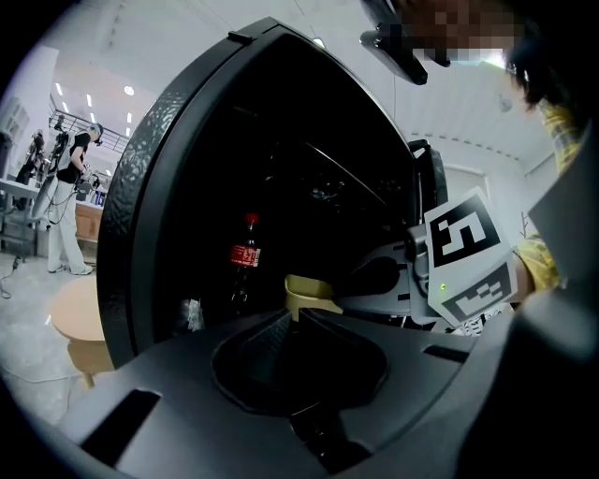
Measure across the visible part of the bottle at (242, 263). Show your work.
True span ≈ 4.3 cm
Edges: (230, 261), (257, 266)
Apparent span = √((257 - 230)² + (266 - 261)²) = 27 px
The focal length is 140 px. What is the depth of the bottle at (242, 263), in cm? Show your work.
Depth = focal length · true span / apparent span = 140 · 4.3 / 27 = 22.3 cm
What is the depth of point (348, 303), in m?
0.152
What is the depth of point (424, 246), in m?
0.107
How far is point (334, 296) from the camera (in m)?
0.177
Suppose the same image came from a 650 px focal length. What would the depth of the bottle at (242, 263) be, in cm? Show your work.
Depth = focal length · true span / apparent span = 650 · 4.3 / 27 = 103.5 cm
